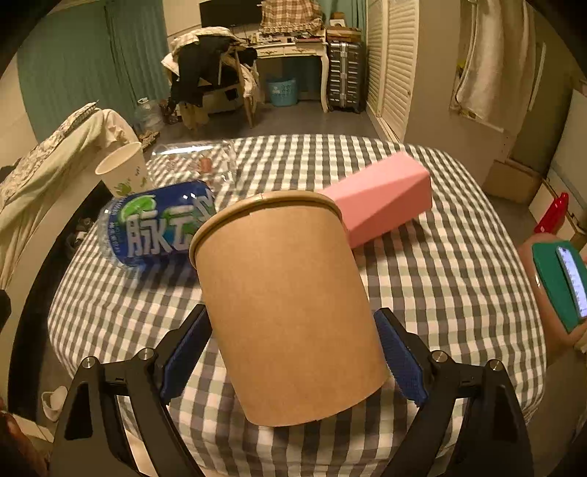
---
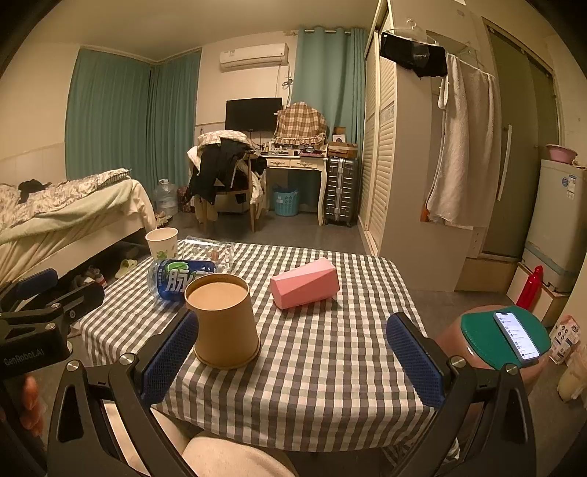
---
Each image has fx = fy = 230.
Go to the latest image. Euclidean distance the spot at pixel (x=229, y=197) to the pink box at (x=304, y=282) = 90.0 inches.
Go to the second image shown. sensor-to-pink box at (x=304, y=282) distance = 13.0 inches.
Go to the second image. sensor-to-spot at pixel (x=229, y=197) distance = 95.1 inches.
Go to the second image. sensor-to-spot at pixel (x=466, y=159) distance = 33.8 inches.
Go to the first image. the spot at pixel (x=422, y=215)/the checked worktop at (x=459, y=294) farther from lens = The spot at pixel (x=422, y=215).
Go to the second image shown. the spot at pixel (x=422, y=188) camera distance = 40.9 inches.
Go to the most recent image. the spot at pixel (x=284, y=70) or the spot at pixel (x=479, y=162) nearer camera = The spot at pixel (x=479, y=162).
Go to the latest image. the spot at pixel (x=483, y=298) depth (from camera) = 45.0 inches.
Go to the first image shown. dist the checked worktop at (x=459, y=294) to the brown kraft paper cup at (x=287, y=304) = 6.3 inches.
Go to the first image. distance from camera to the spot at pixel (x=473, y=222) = 7.9 inches.
